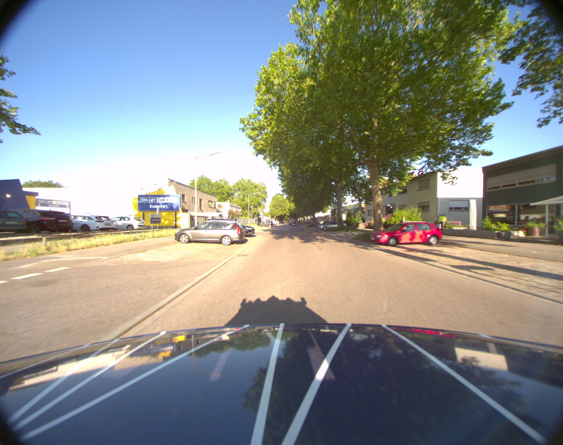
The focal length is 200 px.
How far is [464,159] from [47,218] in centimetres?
2701

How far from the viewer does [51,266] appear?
667 centimetres

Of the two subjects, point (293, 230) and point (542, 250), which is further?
point (293, 230)

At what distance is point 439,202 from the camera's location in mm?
25580

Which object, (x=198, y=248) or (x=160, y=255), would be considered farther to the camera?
(x=198, y=248)

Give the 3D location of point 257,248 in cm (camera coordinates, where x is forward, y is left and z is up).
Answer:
(1268, 161, -151)

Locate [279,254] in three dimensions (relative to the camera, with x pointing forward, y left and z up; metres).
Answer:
(9.75, 0.17, -1.48)

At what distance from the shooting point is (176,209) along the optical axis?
27.6 m

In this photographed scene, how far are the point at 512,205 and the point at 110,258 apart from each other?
31700 mm

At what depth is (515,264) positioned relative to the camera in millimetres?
6924

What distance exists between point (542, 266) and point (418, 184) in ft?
86.8

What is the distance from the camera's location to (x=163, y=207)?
27649 millimetres

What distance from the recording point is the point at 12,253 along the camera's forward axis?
8.49 m

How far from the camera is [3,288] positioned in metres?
4.79

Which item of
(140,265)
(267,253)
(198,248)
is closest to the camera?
(140,265)

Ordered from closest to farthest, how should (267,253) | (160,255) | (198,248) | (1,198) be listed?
(160,255) < (267,253) < (198,248) < (1,198)

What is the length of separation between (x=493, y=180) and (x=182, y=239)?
89.9 feet

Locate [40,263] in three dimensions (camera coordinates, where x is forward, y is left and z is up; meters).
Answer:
(7.14, 8.75, -1.39)

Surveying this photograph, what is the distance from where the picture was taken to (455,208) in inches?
1150

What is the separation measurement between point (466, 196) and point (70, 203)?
53.7 metres

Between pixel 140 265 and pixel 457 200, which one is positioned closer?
pixel 140 265

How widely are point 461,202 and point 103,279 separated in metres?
34.9

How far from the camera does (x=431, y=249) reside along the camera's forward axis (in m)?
10.6
